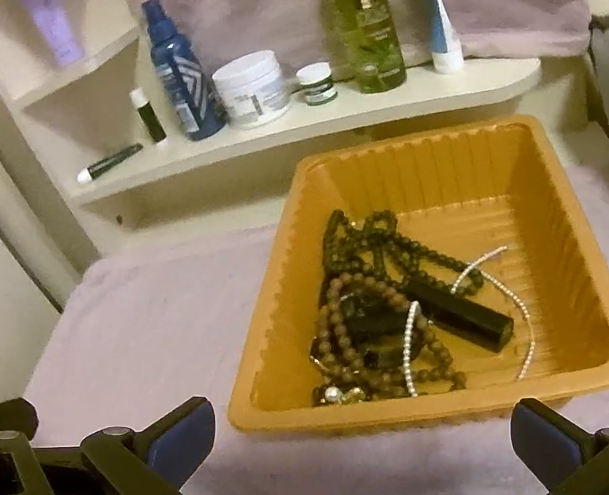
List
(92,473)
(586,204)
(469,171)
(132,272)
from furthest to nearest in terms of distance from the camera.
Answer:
(132,272) > (469,171) > (586,204) > (92,473)

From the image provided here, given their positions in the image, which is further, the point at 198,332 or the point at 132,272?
the point at 132,272

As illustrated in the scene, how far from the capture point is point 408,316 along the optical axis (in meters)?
0.291

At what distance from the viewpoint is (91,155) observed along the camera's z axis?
1.807 feet

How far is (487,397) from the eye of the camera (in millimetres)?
207

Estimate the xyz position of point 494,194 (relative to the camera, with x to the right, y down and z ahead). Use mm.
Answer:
(163, -48, 408)

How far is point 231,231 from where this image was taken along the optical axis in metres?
0.526

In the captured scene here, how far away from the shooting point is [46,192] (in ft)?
2.071

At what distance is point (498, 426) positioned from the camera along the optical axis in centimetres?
25.4

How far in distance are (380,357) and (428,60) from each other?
28.9 centimetres

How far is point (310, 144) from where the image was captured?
0.532m

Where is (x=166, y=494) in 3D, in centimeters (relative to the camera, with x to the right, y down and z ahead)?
(-2.2, 3.7, 6.7)

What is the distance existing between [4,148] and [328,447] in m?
0.585

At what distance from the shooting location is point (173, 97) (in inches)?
17.92

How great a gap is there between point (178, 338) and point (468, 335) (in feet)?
0.792

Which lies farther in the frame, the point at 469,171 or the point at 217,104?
the point at 217,104

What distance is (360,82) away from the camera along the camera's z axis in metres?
0.427

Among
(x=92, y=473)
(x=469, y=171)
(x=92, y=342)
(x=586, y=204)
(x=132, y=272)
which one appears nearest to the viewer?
(x=92, y=473)

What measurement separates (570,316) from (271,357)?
0.591ft

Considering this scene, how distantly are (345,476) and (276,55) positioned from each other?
1.236 feet

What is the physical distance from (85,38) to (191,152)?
0.197m

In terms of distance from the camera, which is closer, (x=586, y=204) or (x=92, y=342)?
(x=586, y=204)

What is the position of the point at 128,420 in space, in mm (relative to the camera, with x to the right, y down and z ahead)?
(-142, 133, 359)
